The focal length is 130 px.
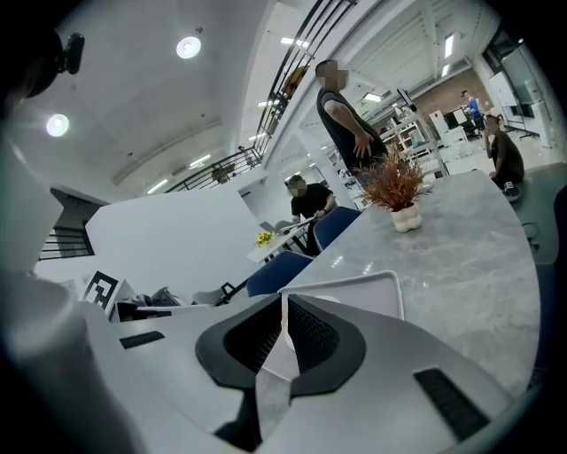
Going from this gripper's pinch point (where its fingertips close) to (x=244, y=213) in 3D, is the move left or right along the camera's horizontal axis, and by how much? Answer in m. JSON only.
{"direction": "left", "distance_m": 0.889}

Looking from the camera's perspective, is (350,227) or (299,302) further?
(350,227)

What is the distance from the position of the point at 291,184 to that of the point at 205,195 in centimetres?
210.9

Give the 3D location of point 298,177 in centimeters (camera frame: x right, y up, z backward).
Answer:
(16.0, 59.8, -148.1)

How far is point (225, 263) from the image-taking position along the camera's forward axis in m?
2.62

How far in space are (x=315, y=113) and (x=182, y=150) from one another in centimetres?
502.9

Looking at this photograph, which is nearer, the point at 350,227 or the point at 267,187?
the point at 350,227

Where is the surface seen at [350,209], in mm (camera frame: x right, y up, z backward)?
(427, 129, -808)

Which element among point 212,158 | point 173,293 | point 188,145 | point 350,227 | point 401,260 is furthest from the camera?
point 212,158

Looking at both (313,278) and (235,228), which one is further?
(235,228)

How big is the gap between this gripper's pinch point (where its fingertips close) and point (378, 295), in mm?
260

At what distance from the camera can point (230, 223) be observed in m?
2.79

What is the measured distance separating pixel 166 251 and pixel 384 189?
3.16 metres

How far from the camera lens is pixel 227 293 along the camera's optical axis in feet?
4.75

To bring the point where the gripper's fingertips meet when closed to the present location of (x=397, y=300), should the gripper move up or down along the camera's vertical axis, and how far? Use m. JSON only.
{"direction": "down", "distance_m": 0.082}

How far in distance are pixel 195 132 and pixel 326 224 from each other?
19.358ft

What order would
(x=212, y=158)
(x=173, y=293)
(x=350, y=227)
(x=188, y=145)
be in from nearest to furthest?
(x=350, y=227)
(x=173, y=293)
(x=188, y=145)
(x=212, y=158)

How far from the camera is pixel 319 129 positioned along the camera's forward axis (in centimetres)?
344.1

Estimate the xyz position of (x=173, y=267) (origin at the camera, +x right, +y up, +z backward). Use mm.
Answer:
(-2152, -731, -2111)

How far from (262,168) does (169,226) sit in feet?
11.49

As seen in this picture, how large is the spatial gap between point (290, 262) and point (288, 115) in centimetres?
320.6

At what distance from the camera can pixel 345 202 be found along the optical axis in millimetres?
2779

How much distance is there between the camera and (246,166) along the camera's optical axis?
4.42 metres

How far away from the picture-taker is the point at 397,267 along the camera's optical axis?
274 millimetres

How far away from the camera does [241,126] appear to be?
416.3cm

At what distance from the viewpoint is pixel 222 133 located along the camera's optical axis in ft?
15.47

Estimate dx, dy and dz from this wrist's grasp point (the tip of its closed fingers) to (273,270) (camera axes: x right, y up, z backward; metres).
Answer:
(-0.047, -0.146, -0.536)
